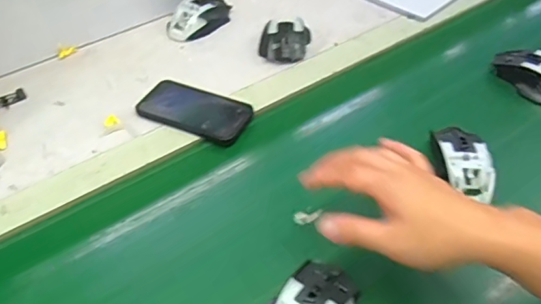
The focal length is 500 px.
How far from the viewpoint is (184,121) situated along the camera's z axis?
0.636 meters

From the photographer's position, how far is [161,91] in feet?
2.237

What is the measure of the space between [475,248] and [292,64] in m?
0.409

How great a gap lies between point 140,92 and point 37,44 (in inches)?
7.09

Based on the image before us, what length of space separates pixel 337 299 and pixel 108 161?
12.69 inches

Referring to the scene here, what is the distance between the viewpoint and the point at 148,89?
27.06 inches

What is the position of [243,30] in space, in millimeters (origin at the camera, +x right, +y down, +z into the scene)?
(-42, -189, 783)

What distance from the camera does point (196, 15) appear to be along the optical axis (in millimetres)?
768

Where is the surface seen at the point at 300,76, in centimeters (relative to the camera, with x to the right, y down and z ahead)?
(4.3, -10.8, 71.2)

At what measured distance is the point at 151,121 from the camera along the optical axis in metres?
0.647

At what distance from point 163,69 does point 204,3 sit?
5.29 inches

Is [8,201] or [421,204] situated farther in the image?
[8,201]

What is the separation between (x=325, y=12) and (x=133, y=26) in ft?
1.012

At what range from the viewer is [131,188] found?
0.601 meters

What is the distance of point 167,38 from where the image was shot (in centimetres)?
76.8

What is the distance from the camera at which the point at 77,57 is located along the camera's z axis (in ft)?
2.447

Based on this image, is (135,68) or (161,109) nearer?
(161,109)

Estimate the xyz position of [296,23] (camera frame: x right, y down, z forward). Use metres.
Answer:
(0.039, -0.188, 0.735)

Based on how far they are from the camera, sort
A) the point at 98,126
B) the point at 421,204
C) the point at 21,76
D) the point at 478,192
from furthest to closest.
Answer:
1. the point at 21,76
2. the point at 98,126
3. the point at 478,192
4. the point at 421,204

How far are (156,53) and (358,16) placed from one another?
32.8 centimetres

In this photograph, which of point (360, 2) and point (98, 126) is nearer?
point (98, 126)

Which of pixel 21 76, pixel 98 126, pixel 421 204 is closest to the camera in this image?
pixel 421 204

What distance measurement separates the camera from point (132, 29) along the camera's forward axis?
2.570 ft
